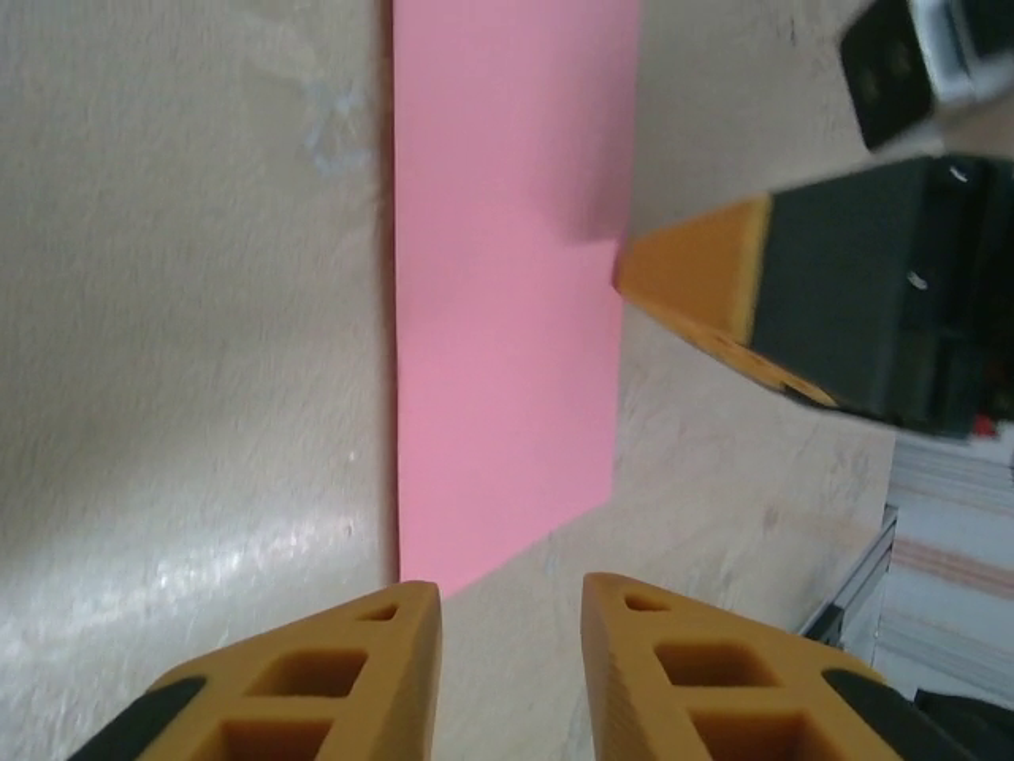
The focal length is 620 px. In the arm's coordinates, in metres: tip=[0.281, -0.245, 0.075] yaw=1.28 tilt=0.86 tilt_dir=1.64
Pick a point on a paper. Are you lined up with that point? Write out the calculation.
Paper: at (507, 286)
Spot straight below the gripper: (301, 499)
Gap right in the image ≈ 0.062 m
Gap up in the image ≈ 0.045 m
Image right, in the arm's axes = (cos(yaw), sin(yaw)) = (cos(1.28), sin(1.28)) = (0.287, 0.958)
Image up, in the arm's axes = (-sin(yaw), cos(yaw)) = (-0.958, 0.287)
Move = gap right * image right + gap up * image up = 0.062 * (0.287, 0.958) + 0.045 * (-0.958, 0.287) = (-0.025, 0.072) m
Target = tip + move = (0.281, -0.245) + (-0.025, 0.072) = (0.256, -0.173) m
Distance to move = sqrt((-0.025)^2 + 0.072^2) = 0.076 m
Lined up (within 0.02 m)? 0.076 >= 0.02, so no
